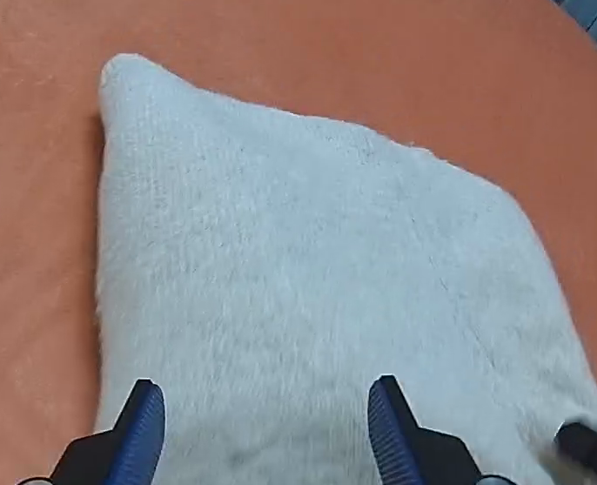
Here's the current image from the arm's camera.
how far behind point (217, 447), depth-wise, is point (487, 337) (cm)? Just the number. 9
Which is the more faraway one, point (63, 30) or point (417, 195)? point (63, 30)
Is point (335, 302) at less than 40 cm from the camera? Yes
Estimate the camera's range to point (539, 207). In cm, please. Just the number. 47
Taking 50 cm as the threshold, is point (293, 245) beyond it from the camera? No
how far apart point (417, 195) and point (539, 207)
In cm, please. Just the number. 23
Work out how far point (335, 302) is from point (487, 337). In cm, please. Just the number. 9
